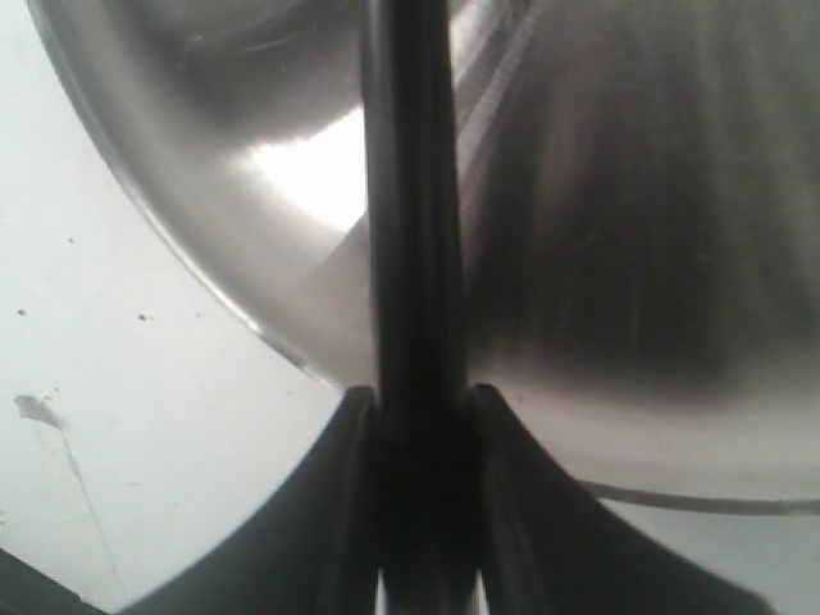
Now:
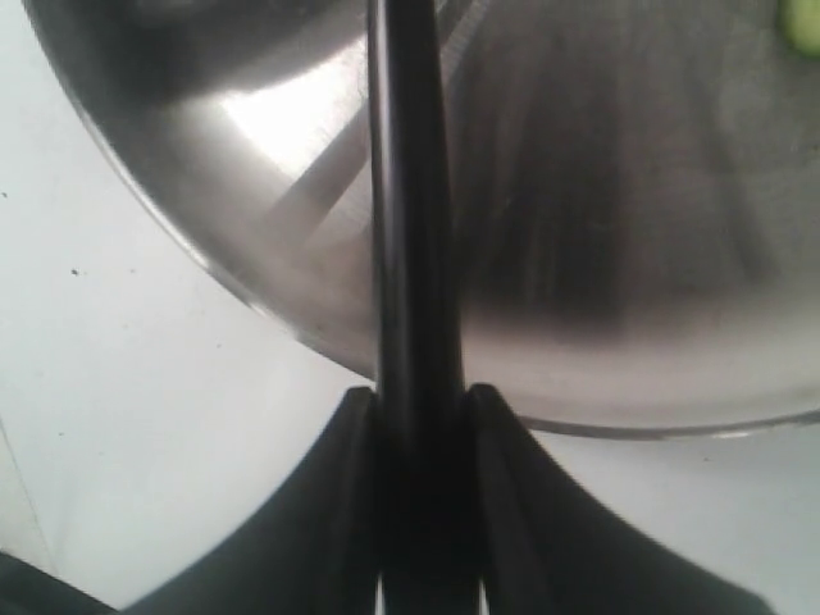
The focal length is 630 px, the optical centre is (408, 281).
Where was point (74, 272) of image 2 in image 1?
[142, 317]
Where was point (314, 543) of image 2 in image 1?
on the gripper
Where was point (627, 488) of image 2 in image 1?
[759, 559]
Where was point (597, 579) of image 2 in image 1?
on the gripper
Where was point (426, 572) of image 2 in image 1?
on the gripper
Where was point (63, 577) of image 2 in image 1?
out of view
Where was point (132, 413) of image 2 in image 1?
[202, 462]
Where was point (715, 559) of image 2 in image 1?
out of view
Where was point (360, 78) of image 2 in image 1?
hidden
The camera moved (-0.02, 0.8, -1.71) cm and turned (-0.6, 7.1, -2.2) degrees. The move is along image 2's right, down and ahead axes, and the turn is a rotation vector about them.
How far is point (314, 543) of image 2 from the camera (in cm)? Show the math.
Same point in image 1: it moves with the camera, so can't triangulate
Depth by eye ≈ 7.0 cm
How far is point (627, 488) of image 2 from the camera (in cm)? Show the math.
Same point in image 1: (759, 559)
Lens distortion: small
With the camera's turn undone = (759, 559) rotated by (0.6, -7.1, 2.2) degrees = (652, 547)
Parallax in y = 547 − 488 = 59 px
Pixels from centre = 547 − 281 = 266 px
Depth = (focal length × move down − pixels from centre × move ahead) / parallax = (630 × 0.8 − 266 × (-1.71)) / 59 = (504 − (-454.86)) / 59 = 958.86 / 59 = 16.3 cm
